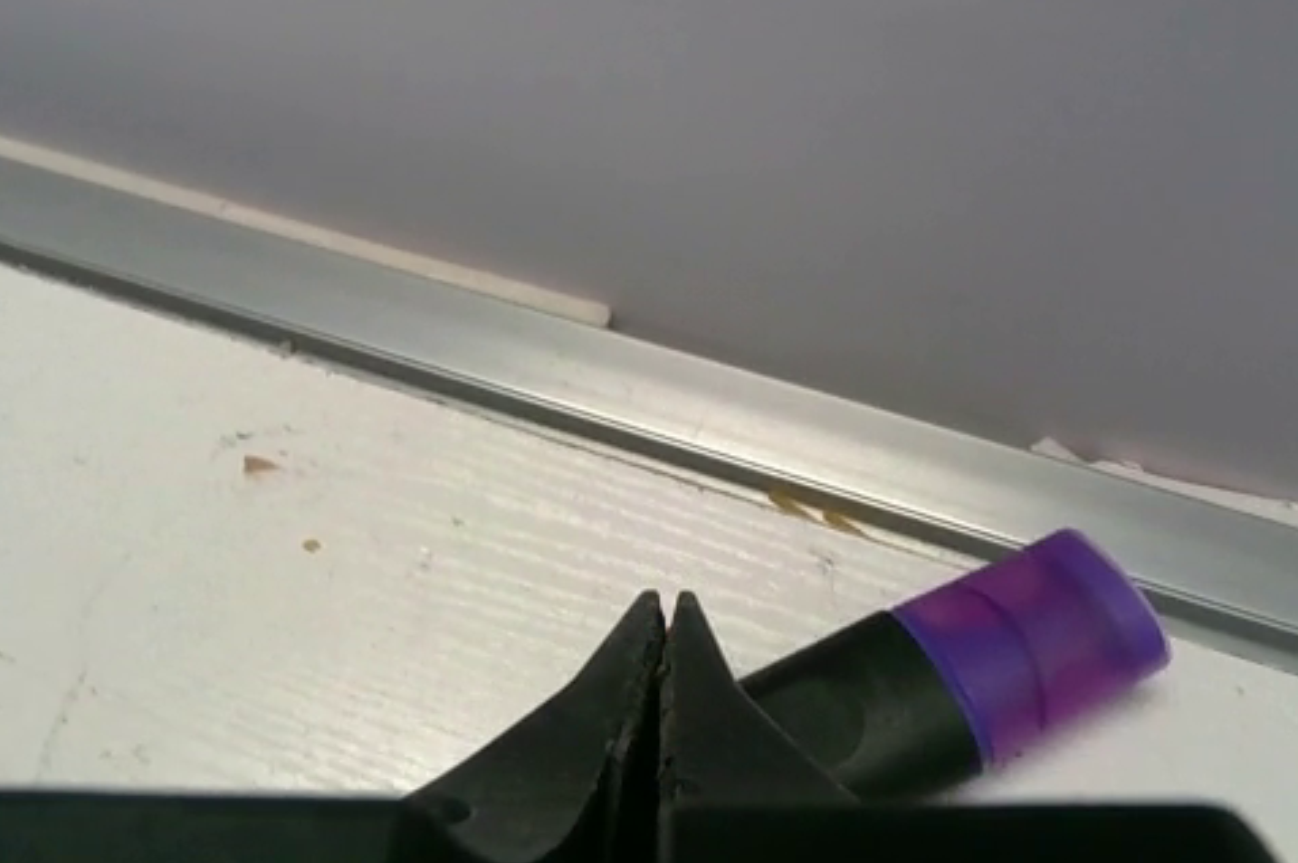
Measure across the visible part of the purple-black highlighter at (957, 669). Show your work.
Actual size ~ 2.6 cm
Edges: (921, 596), (1004, 761)
Size in pixels = sqrt((1004 - 921)**2 + (761 - 596)**2) = 185 px
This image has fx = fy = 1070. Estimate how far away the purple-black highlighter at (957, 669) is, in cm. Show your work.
Depth = focal length * actual size / size in pixels = 1070 * 2.6 / 185 = 15.0 cm
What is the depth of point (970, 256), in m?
0.17
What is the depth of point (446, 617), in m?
0.17
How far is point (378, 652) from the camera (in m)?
0.16
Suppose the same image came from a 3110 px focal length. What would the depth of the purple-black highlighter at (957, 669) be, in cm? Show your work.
Depth = focal length * actual size / size in pixels = 3110 * 2.6 / 185 = 43.7 cm
